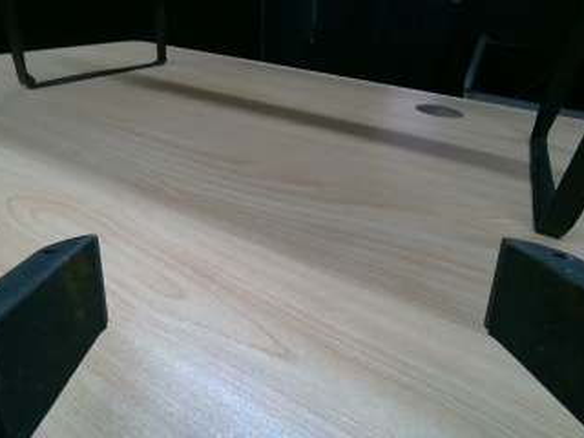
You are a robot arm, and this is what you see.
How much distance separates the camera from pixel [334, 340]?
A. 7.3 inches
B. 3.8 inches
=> A
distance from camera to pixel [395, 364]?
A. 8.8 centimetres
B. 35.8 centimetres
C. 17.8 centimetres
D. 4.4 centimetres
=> C
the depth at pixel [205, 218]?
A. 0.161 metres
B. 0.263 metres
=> B
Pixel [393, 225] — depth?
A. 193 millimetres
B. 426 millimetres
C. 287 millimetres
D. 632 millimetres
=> C
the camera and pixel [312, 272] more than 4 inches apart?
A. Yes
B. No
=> A
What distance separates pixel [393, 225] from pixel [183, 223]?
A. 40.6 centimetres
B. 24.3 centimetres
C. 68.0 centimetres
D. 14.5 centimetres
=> D
